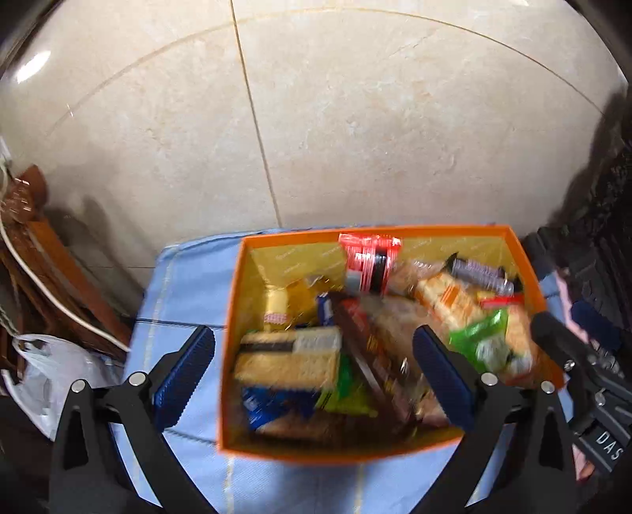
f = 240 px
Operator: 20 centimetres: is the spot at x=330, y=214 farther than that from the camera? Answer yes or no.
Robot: yes
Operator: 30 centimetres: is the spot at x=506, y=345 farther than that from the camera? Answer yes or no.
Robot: no
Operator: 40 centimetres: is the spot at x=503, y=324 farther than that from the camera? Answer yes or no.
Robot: no
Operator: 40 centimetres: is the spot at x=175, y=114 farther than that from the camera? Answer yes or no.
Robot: no
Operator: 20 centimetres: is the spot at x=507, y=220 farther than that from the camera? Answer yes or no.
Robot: yes
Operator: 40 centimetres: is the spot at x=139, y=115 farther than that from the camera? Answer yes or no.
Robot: no
